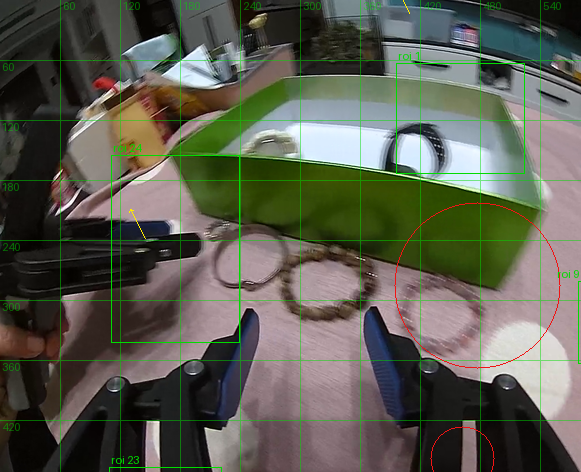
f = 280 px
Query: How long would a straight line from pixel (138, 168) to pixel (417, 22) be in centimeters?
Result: The actual distance between pixel (138, 168) and pixel (417, 22) is close to 171.6 centimeters.
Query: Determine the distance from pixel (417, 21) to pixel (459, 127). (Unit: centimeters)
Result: Measured point to point, pixel (417, 21) and pixel (459, 127) are 157.4 centimeters apart.
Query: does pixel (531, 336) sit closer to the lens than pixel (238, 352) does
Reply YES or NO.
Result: NO
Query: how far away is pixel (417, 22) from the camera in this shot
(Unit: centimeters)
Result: Relative to the camera, pixel (417, 22) sits at a depth of 114.9 centimeters.
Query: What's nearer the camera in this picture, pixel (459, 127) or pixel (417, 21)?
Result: Of pixel (459, 127) and pixel (417, 21), the one in front from the camera's view is pixel (459, 127).
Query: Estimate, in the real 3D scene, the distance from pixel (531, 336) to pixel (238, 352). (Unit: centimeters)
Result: The distance from pixel (531, 336) to pixel (238, 352) is 17.2 centimeters.
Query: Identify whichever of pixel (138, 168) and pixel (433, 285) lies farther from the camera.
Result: Seen from the camera, of pixel (138, 168) and pixel (433, 285) the further one is pixel (138, 168).
